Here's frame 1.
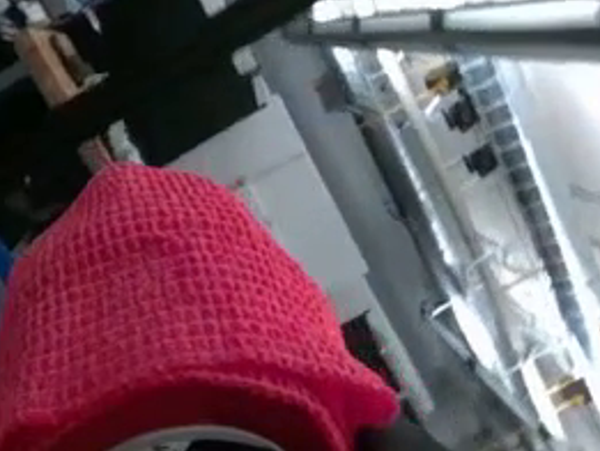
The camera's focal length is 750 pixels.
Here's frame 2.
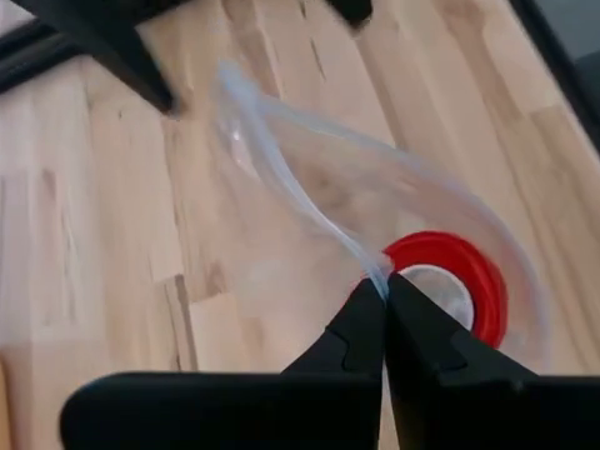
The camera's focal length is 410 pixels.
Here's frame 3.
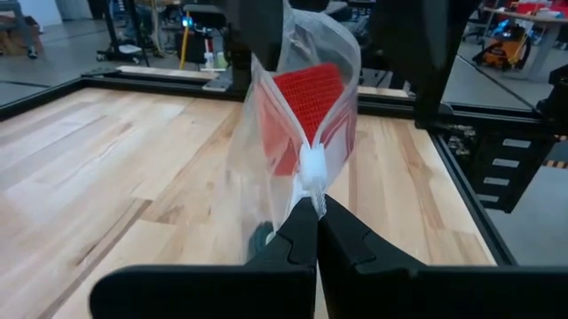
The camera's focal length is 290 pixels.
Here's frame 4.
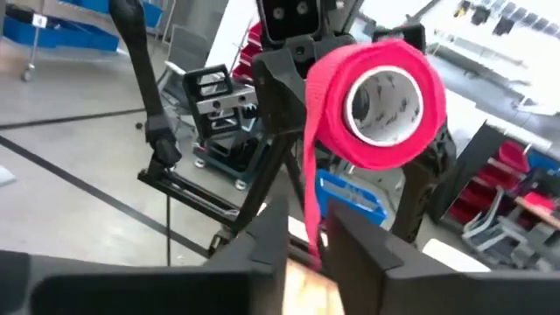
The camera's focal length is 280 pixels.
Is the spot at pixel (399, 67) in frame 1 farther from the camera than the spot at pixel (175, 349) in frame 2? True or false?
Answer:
True
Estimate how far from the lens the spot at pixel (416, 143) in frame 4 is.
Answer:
0.11 metres
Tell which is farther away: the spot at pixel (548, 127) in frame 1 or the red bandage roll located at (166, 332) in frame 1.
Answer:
The spot at pixel (548, 127) in frame 1
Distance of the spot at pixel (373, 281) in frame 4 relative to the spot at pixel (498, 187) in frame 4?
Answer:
4.22 metres
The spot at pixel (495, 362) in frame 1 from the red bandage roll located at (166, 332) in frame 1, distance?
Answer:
5.38 metres
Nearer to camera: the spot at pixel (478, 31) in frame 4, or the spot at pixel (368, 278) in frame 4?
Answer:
The spot at pixel (368, 278) in frame 4
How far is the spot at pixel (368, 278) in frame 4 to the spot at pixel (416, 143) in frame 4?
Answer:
0.06 metres
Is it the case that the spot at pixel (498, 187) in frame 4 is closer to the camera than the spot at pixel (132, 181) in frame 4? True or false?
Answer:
False
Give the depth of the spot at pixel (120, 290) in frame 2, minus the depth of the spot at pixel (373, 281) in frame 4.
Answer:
0.35 metres
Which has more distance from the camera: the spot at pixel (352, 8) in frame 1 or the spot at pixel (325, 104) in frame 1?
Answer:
The spot at pixel (325, 104) in frame 1
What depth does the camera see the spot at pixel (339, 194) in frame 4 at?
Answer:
2.12 metres
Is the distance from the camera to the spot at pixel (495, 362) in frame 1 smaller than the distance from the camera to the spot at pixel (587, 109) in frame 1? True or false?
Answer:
False
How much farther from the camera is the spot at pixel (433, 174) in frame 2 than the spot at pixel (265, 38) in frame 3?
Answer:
0.24 metres
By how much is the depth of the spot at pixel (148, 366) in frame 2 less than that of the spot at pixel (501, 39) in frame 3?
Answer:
3.43 metres
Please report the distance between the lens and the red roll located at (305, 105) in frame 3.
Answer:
0.13 metres
